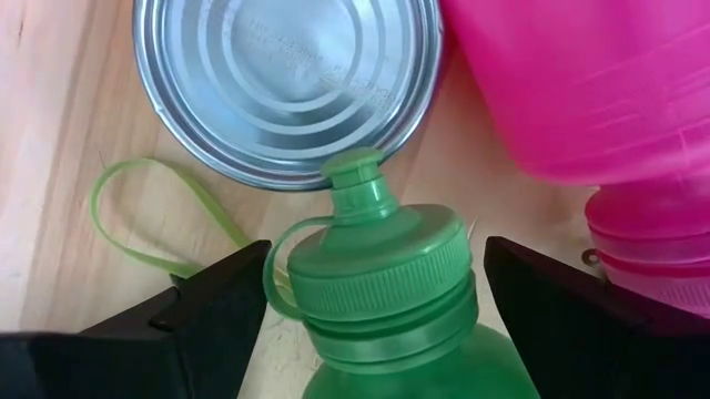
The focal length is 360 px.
[request] What is the separation between the fingertips and the magenta bottle at x=578, y=90 in centimeters? Reply in plain English.
[reply] Approximately 6.6 cm.
[request] Work out how far left or right the green bottle at x=383, y=272 is from the claw. Give it in centimeters. Reply in plain English.
[reply] Around 0.4 cm to the left.
